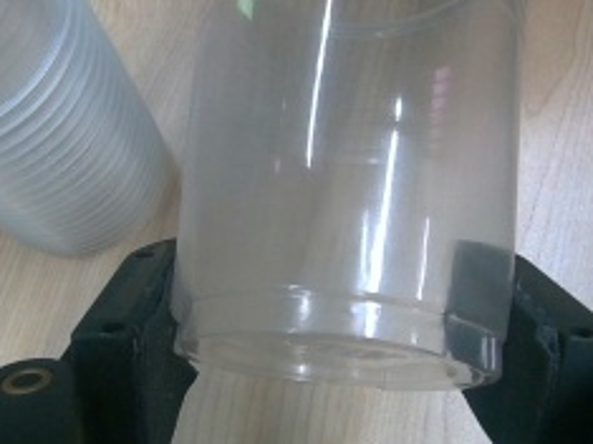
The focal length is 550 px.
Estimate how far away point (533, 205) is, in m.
0.201
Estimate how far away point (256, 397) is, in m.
0.191
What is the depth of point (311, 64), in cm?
7.6
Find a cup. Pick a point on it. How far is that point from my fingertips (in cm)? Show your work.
Where the fingertips would meet: at (316, 301), depth ≈ 11.4 cm
Cup: at (346, 238), depth ≈ 7.5 cm
Forward = object depth - fingertip depth = 7.5 - 11.4 = -3.9 cm
Right of the fingertips ≈ 0.1 cm
Down from the fingertips ≈ -1.1 cm
Straight-line distance = sqrt(forward^2 + right^2 + down^2) = sqrt((-3.9)^2 + 0.1^2 + (-1.1)^2) = 4.1 cm
